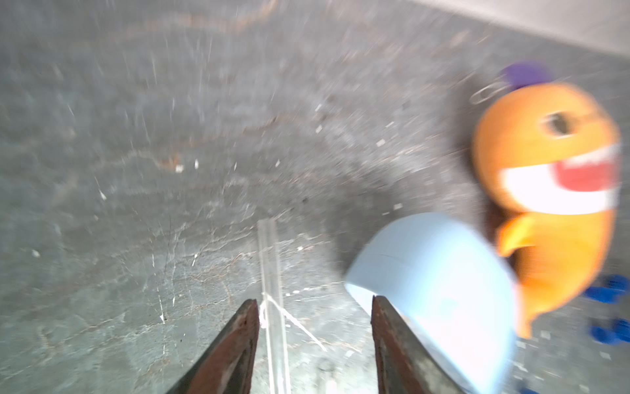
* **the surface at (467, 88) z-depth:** 30 centimeters.
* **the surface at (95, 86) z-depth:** 20 centimeters.
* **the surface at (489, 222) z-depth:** 25 centimeters.
